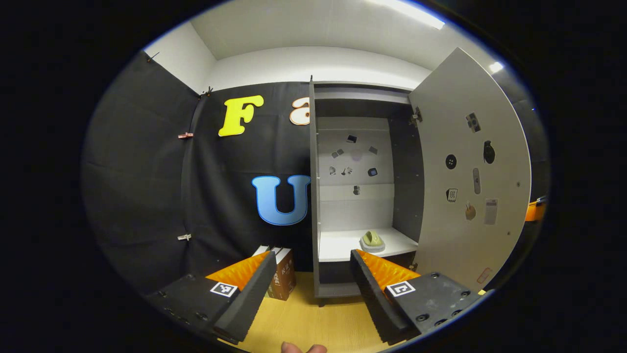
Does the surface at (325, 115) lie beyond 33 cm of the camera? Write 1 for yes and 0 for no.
1
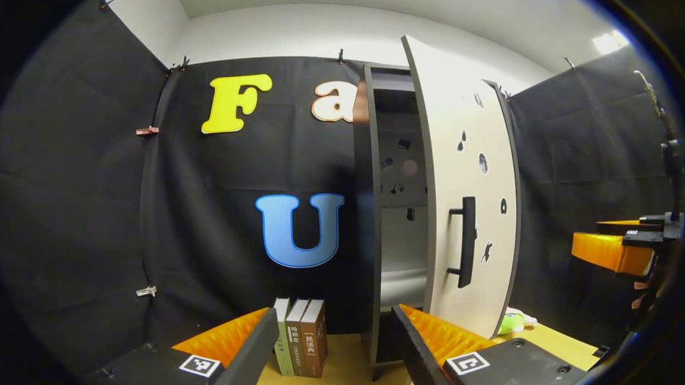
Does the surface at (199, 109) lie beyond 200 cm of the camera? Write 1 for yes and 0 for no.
0
